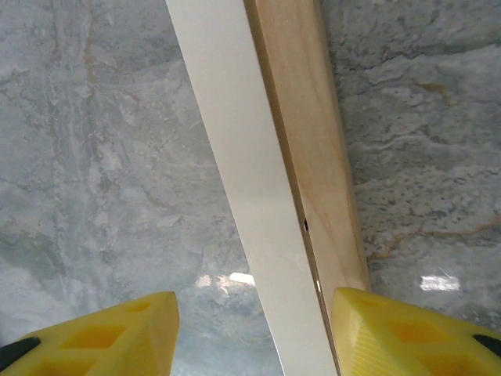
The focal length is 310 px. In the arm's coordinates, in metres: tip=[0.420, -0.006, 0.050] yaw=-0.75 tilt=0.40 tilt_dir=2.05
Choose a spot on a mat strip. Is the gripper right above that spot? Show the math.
Mat strip: at (242, 157)
Going straight down, the gripper lands at: (276, 266)
Error right in the picture ≈ -0.011 m
Error up in the picture ≈ 0.041 m
Picture right, in the arm's axes = (cos(yaw), sin(yaw)) = (cos(-0.75), sin(-0.75)) = (0.732, -0.682)
Picture up, in the arm's axes = (-sin(yaw), cos(yaw)) = (0.682, 0.732)
Move = error right × picture right + error up × picture up = -0.011 × (0.732, -0.682) + 0.041 × (0.682, 0.732) = (0.020, 0.038) m
New position = tip + move = (0.420, -0.006) + (0.020, 0.038) = (0.440, 0.032) m
Distance to move = √(0.020² + 0.038²) = 0.043 m
Lined up (within 0.02 m)? 0.043 ≥ 0.02, so no
